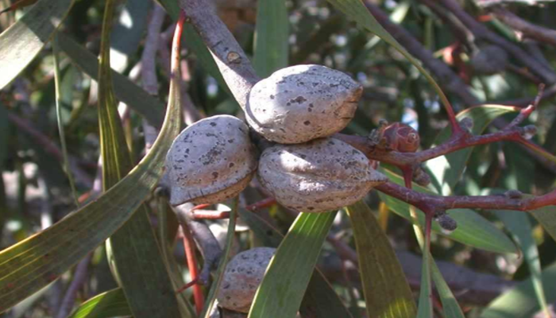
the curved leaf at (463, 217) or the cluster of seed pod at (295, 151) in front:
the cluster of seed pod
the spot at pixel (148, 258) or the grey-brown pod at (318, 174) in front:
the grey-brown pod at (318, 174)
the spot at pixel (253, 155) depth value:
0.259 meters
